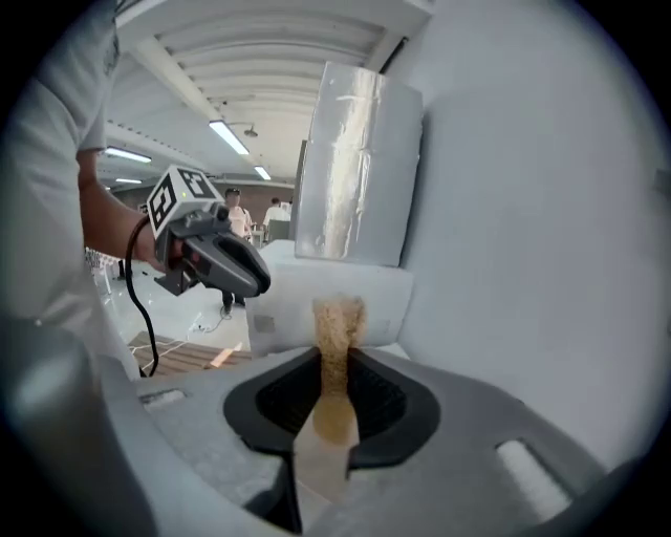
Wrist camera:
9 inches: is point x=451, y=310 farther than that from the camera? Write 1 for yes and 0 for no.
1

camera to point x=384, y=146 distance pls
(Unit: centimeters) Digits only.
41.6

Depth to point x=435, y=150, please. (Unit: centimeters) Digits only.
40.9

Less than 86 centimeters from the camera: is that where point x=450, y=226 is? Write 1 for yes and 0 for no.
1

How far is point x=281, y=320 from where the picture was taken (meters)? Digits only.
0.430

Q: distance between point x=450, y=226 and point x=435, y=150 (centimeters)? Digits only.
28.1

